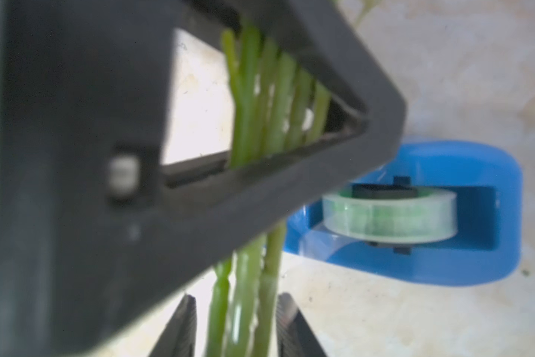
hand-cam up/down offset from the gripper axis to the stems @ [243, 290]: 30 millimetres up.
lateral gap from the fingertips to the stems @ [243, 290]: 1 millimetre right.
